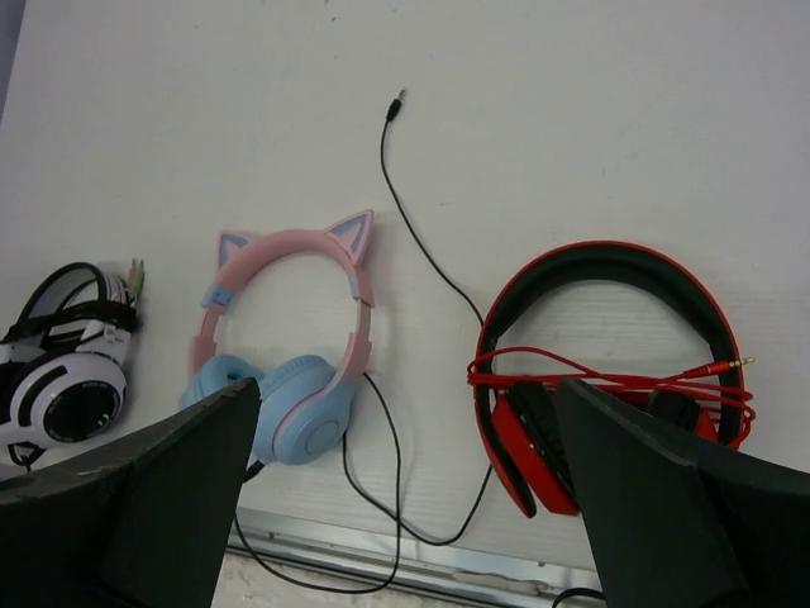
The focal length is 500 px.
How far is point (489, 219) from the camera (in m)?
0.404
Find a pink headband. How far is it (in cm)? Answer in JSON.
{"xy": [246, 253], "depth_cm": 46.7}
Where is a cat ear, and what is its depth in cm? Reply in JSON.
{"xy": [352, 231], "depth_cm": 42.2}
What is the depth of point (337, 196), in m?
0.465
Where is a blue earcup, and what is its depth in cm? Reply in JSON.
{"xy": [294, 436], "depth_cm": 35.7}
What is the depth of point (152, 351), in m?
0.520
